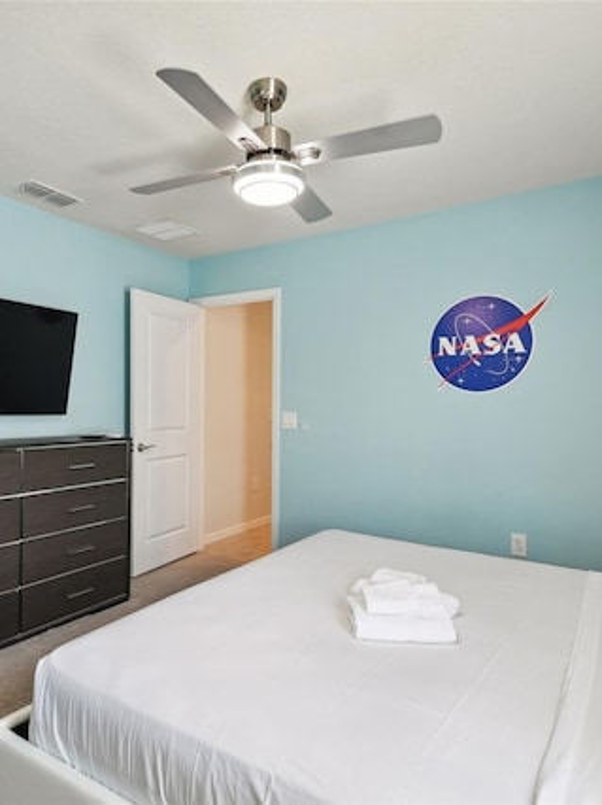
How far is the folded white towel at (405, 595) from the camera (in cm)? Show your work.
Opposite edges: (351, 593), (455, 597)
Physical size ≈ 34.8 cm
Apparent size = √((455 − 351)² + (597 − 593)²) = 104 px
Focal length ≈ 510 px
Depth = focal length × physical size / apparent size = 510 × 34.8 / 104 = 170.7 cm
